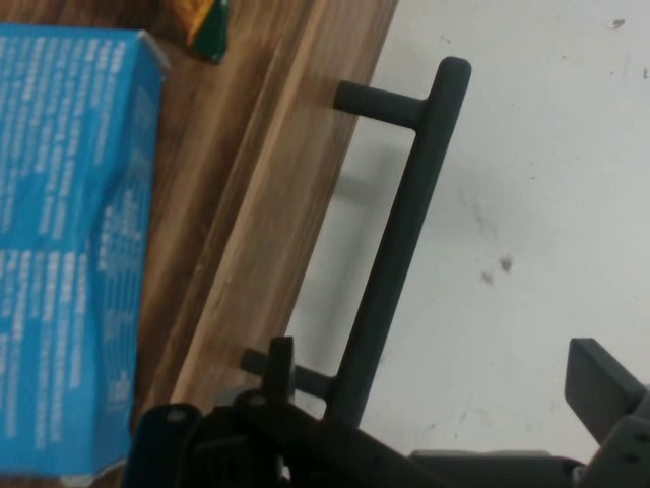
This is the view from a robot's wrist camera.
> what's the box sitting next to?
the blue box is next to the wooden edge that has a dark bar handle on it.
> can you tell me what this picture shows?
a wrist camera view of a dark bar handle on a wooden front, with a blue box with white writing on the left, a pale marked surface on the right and dark gripper parts at the bottom.
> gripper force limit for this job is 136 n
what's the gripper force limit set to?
136 n
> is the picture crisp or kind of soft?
a bit soft and blurry
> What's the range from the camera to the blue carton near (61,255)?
16.3 centimetres
